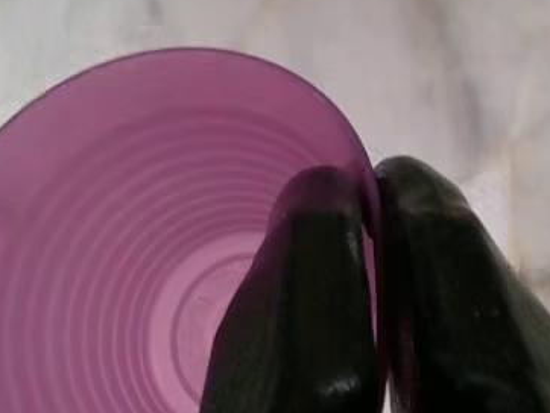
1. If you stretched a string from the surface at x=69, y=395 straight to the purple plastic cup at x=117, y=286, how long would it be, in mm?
25 millimeters
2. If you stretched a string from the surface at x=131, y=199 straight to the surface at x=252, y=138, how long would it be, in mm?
31 millimeters
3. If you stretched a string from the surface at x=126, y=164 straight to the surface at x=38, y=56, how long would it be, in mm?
758 millimeters
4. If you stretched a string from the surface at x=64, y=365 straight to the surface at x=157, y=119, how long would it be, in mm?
53 millimeters
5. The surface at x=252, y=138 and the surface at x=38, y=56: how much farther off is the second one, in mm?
687 millimeters
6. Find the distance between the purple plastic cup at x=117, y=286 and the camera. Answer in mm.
143 millimeters
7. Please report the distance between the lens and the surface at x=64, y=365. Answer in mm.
131 millimeters
